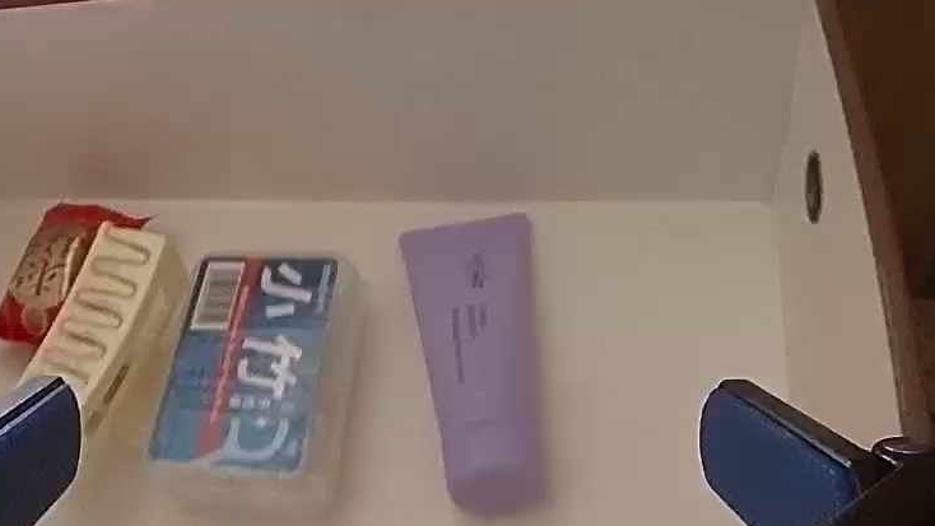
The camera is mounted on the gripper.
Suppose the arm on whichever side of the frame is closer handles the candy at (49, 271). Is that the left-side arm?
A. no B. yes

B. yes

If a bug swapped left and right in a detector, which object would it wrongly call the left one, the candy at (49, 271) or the tube?
A. the tube B. the candy

A. the tube

Of the packet at (259, 378) and the tube, how many sit further right in the photo than the tube: none or one?
A. one B. none

B. none

